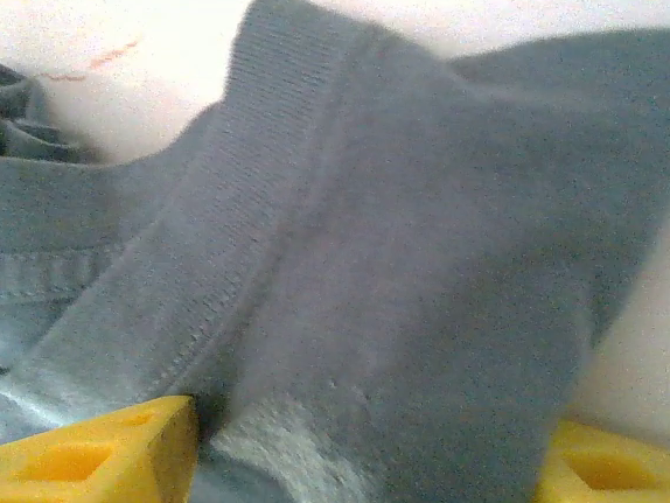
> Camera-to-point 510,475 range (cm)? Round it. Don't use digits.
Seven centimetres
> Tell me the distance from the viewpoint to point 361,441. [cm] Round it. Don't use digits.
Eight centimetres
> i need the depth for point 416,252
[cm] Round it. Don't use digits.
Eight centimetres
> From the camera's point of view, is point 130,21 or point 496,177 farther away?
Point 130,21
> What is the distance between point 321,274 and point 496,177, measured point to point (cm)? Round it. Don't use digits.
Four centimetres
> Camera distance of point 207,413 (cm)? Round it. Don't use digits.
Ten centimetres
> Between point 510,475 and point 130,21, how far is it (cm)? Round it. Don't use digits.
Fifteen centimetres
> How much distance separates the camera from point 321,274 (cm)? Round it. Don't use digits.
Nine centimetres
